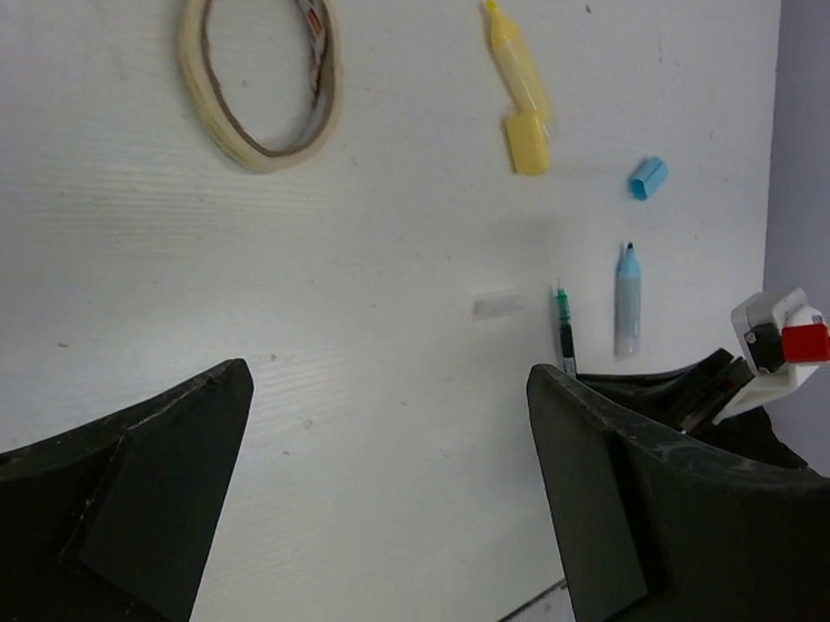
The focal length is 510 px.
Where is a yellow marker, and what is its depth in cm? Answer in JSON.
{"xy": [509, 44], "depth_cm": 33.3}
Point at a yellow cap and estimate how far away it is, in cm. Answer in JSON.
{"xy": [525, 128], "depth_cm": 34.5}
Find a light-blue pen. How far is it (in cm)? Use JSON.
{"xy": [629, 275], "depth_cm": 44.7}
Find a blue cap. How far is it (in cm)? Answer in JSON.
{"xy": [650, 175], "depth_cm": 44.5}
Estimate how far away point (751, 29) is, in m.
0.565
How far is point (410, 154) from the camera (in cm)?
31.0
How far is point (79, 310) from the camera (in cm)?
21.7
